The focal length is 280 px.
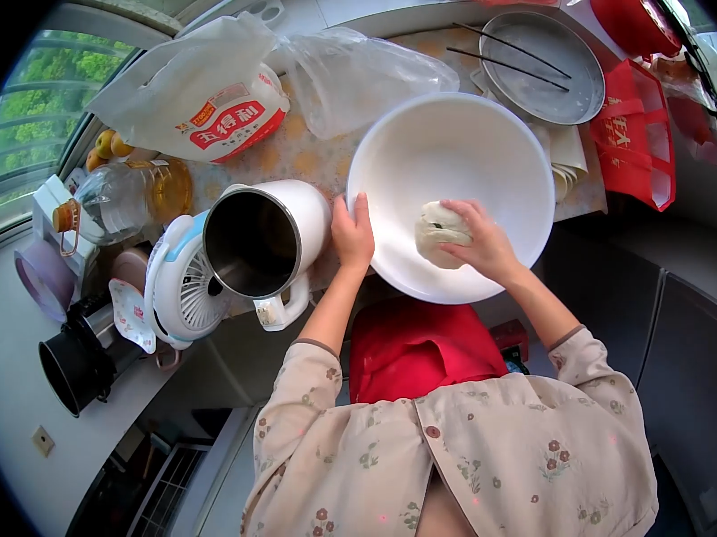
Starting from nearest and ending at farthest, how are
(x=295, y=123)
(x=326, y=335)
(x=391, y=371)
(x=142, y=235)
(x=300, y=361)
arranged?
(x=300, y=361), (x=326, y=335), (x=391, y=371), (x=295, y=123), (x=142, y=235)

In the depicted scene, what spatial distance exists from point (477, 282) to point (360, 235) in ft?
0.73

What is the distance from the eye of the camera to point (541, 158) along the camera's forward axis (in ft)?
1.16

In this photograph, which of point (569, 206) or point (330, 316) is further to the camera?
point (569, 206)

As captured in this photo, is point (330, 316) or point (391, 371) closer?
point (330, 316)

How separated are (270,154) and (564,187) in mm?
602

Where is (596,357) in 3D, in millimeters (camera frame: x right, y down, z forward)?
(330, 120, 262)

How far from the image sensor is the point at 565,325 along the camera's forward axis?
0.30 metres

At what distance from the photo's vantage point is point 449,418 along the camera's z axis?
0.23 metres

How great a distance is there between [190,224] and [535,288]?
52.4 cm

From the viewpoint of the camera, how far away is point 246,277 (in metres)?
0.40

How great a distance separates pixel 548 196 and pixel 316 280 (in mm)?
478

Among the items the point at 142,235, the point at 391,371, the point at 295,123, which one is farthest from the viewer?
the point at 142,235

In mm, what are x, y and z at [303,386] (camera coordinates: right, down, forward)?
(-70, 145, 317)

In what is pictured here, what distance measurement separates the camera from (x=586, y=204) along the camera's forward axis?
0.46 m

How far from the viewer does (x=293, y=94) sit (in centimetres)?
46.3

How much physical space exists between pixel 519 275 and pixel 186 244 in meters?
0.49

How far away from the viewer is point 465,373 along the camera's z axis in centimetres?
39.3

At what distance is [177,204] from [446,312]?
2.186 ft

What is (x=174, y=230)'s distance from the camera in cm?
35.6

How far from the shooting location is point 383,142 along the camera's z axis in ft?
1.40

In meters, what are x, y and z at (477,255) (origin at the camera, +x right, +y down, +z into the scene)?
(0.163, -0.019, 0.355)

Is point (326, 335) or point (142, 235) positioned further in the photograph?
point (142, 235)
